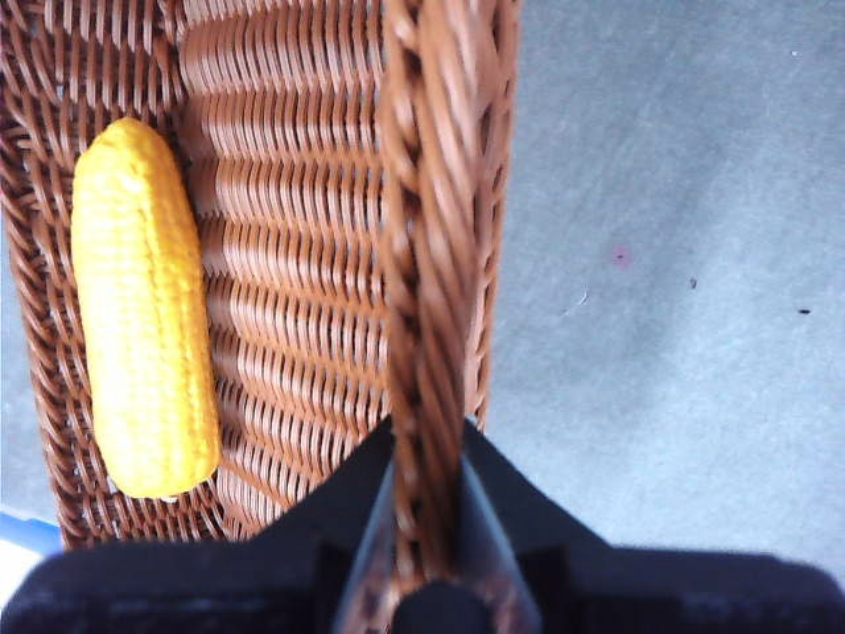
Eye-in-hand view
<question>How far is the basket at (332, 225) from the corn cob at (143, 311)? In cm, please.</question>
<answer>approx. 7.9 cm</answer>
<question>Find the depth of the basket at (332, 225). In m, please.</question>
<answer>approx. 0.189 m</answer>
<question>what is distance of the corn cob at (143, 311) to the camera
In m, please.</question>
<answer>approx. 0.212 m</answer>
